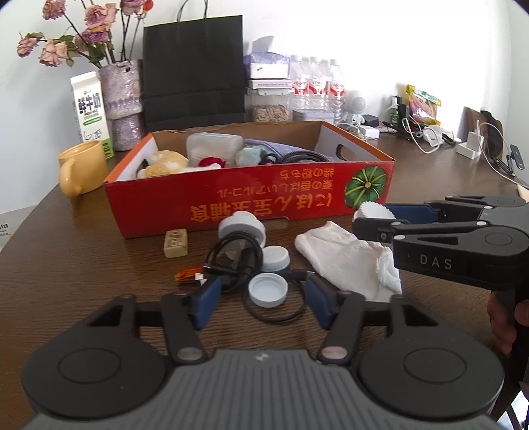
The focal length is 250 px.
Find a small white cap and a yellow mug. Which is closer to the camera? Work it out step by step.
Small white cap: at (267, 288), depth ≈ 18.8 cm
Yellow mug: at (83, 163), depth ≈ 33.1 cm
Depths: 18.8 < 33.1
Closer: small white cap
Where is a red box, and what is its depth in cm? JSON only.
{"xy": [193, 200], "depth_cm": 23.8}
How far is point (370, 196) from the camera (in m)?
0.28
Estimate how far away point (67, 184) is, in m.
0.29
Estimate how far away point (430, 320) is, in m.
0.07
